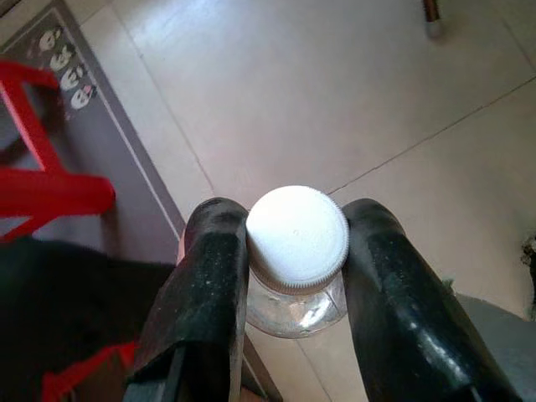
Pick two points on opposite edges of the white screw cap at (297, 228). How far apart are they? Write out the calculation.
Real size: about 2.8 cm
Edge pixels: (297, 186), (297, 293)
Apparent size = 293 - 186 = 107 px
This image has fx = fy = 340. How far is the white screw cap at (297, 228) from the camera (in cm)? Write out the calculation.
Distance from the camera = focal length * real size / apparent size = 340 * 2.8 / 107 = 8.9 cm
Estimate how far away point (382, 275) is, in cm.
6.4
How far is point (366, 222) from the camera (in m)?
0.081
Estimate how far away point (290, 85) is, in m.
0.658
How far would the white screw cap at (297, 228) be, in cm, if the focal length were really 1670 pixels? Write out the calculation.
Distance from the camera = focal length * real size / apparent size = 1670 * 2.8 / 107 = 43.7 cm
